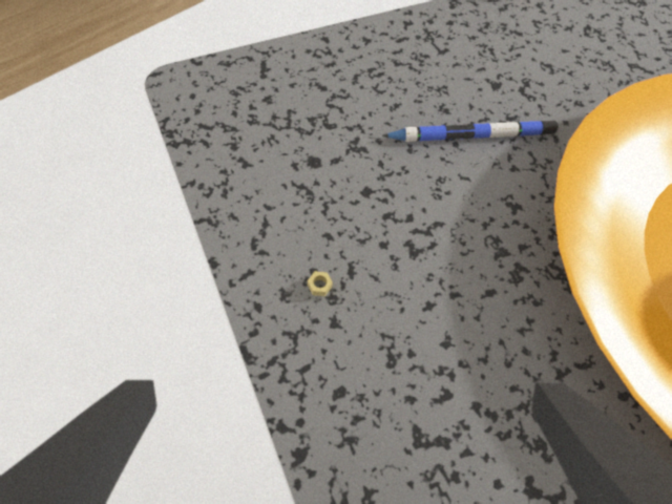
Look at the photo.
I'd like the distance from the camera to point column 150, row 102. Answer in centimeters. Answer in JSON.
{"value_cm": 26.5}
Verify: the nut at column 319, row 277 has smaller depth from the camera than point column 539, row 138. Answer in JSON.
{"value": true}
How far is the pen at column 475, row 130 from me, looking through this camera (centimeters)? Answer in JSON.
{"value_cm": 26.0}
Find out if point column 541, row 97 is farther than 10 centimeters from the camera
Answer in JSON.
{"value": true}
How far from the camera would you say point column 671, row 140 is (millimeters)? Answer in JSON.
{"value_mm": 260}
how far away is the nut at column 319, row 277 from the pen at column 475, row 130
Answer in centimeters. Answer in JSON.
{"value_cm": 12.2}
